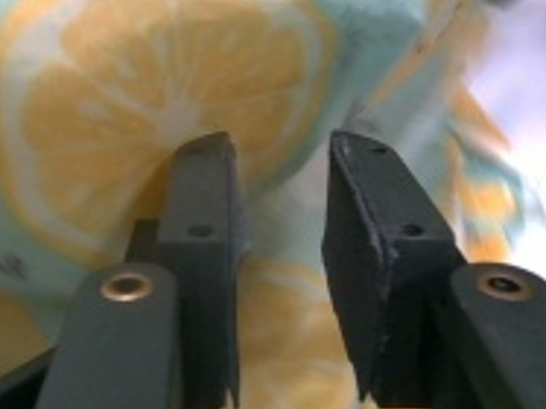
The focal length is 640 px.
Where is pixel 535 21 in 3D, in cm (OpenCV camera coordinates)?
(16.0, -11.2, 39.3)

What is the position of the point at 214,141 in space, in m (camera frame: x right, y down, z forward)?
(-0.009, -0.010, 0.098)

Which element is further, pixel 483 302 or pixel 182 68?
pixel 182 68

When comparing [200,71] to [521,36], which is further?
[521,36]

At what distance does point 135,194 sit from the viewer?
9.7 centimetres

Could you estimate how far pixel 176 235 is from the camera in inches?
2.98

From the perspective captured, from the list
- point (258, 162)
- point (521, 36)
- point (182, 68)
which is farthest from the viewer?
point (521, 36)

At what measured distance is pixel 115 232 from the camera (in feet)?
0.326

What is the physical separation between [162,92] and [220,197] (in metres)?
0.019

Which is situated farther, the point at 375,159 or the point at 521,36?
the point at 521,36

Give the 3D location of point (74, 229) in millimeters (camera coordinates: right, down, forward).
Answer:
(-31, 4, 96)

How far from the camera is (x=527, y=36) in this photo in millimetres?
379

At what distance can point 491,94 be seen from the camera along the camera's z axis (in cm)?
32.5

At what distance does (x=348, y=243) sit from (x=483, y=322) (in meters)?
0.027

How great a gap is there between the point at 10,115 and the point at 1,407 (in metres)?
0.042

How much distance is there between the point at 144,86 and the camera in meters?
0.089

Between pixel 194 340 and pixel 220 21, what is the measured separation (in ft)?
0.146

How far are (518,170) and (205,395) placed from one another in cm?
24.0

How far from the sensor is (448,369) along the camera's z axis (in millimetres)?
76

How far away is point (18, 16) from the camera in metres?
0.081

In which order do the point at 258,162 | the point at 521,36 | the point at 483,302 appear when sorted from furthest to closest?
the point at 521,36 > the point at 258,162 > the point at 483,302

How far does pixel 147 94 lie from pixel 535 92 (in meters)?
0.294

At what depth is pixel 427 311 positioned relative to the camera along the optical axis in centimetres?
7.8
